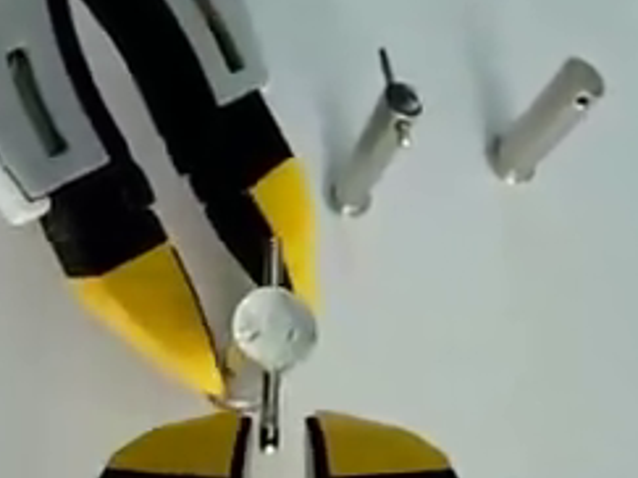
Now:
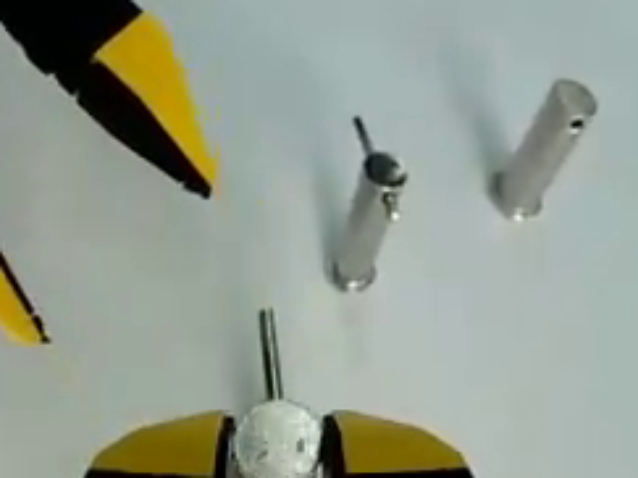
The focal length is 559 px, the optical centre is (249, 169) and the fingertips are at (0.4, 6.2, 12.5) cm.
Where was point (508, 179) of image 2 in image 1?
[506, 143]
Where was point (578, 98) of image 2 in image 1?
[587, 80]
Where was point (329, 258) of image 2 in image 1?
[328, 181]
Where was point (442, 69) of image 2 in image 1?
[465, 29]
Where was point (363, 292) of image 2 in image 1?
[356, 218]
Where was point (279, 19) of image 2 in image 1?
out of view
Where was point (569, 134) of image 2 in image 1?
[574, 110]
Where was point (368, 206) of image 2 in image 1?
[381, 130]
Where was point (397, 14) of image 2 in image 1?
out of view
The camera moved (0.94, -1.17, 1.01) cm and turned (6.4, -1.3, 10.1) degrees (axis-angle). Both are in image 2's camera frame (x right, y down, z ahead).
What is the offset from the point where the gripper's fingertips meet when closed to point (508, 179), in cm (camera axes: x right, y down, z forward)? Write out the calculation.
Same point in image 1: (506, 143)
Lens distortion: too large to triangulate
Depth ~ 21.7 cm
Right of the camera ~ 10.8 cm
Down from the camera ~ 0.4 cm
Offset = (right, down, depth) - fingertips = (10.8, 0.4, 21.7) - (0.4, 6.2, 12.5) = (10.4, -5.8, 9.2) cm
Is that point where the fingertips would close? no
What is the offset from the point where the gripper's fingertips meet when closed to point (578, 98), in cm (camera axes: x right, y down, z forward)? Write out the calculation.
Same point in image 1: (587, 80)
Lens distortion: too large to triangulate
Depth ~ 17.7 cm
Right of the camera ~ 11.9 cm
Down from the camera ~ -2.6 cm
Offset = (right, down, depth) - fingertips = (11.9, -2.6, 17.7) - (0.4, 6.2, 12.5) = (11.5, -8.8, 5.2) cm
Is that point where the fingertips would close? no
